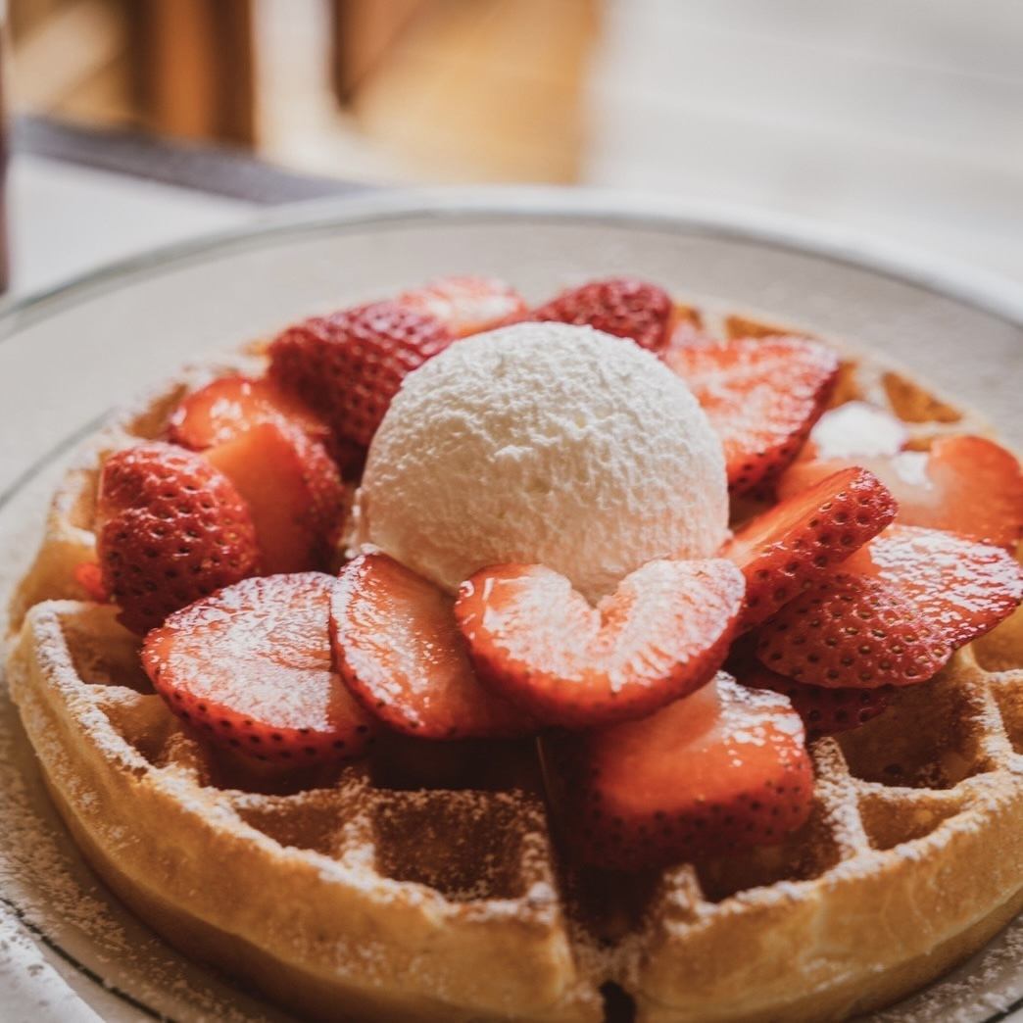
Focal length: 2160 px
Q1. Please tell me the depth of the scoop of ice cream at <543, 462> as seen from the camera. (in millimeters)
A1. The camera is 322 millimeters from the scoop of ice cream at <543, 462>.

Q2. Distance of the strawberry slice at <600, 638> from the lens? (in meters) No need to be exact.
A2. About 0.30 meters.

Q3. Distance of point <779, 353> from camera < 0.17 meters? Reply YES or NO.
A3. NO

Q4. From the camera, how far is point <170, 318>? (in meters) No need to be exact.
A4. That's 0.44 meters.

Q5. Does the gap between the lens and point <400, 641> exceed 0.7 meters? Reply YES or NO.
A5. NO

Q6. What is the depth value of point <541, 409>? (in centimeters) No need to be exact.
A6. The camera is 33 centimeters from point <541, 409>.

